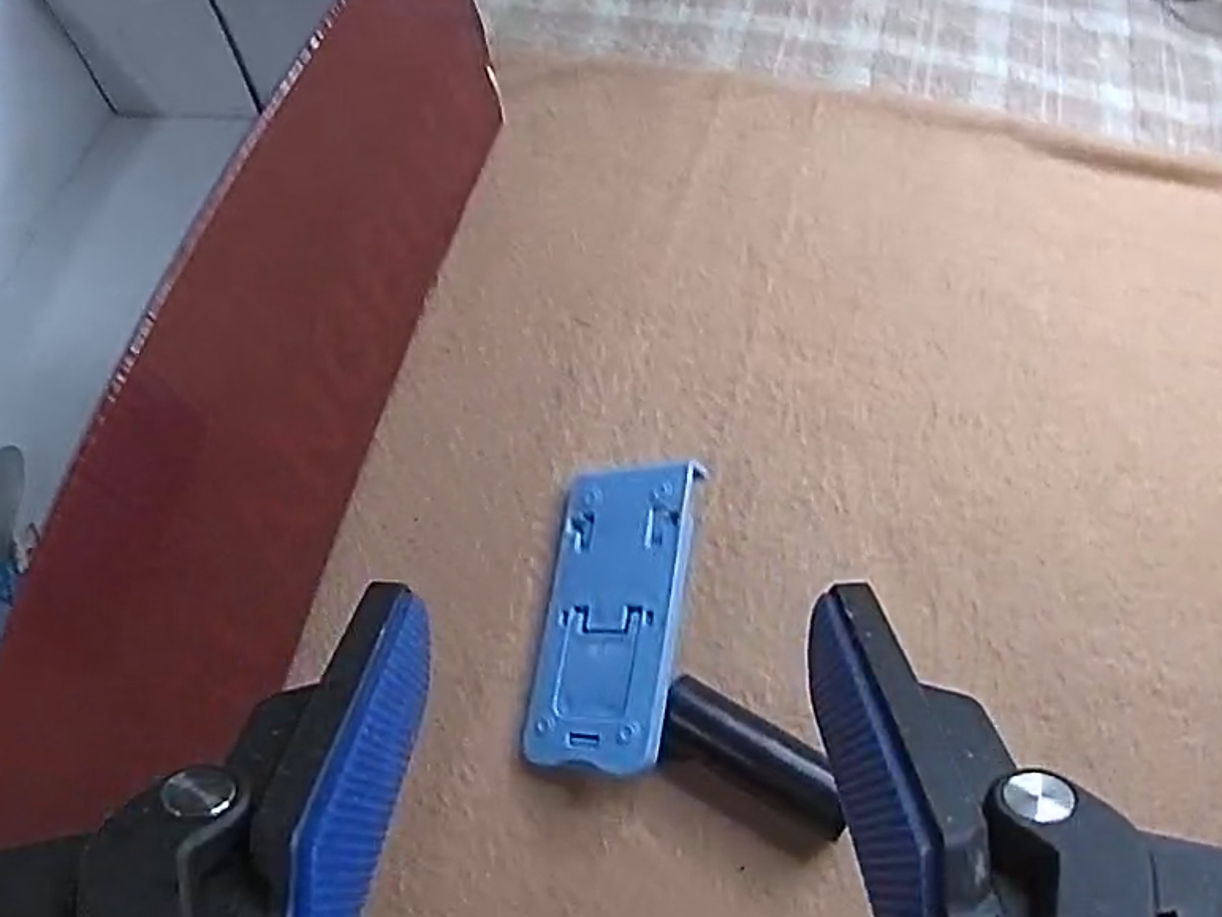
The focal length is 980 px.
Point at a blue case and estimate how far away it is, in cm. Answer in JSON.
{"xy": [624, 545], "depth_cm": 23.2}
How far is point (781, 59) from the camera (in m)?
0.338
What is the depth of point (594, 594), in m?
0.230
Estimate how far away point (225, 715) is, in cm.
21.2
